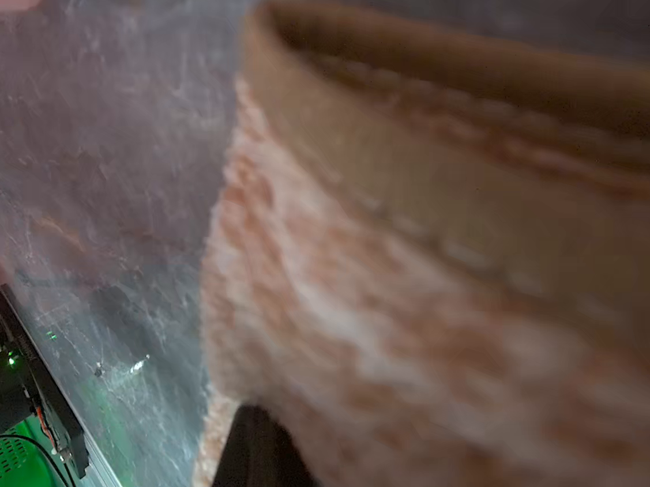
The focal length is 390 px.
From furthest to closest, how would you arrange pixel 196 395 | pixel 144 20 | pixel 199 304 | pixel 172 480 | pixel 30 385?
pixel 30 385 → pixel 172 480 → pixel 196 395 → pixel 199 304 → pixel 144 20

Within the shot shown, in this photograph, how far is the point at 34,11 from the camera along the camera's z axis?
0.358ft

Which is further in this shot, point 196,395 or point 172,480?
point 172,480

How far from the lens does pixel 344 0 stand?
0.05 meters

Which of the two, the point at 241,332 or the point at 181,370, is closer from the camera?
the point at 241,332

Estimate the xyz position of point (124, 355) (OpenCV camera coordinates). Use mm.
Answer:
(-90, 47, 165)

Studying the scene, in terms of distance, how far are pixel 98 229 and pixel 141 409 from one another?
0.09m

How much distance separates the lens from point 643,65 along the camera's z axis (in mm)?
42

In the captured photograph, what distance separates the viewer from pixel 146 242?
0.381ft

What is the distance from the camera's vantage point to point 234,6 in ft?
0.21

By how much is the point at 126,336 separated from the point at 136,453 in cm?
9.0

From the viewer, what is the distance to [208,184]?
0.283ft

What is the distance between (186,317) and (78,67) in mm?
79

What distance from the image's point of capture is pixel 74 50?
10.2 centimetres

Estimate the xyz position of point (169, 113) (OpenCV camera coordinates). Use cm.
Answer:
(-3.7, -2.9, 8.6)

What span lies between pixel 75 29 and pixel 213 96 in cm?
6.2

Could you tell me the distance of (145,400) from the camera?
0.17 m
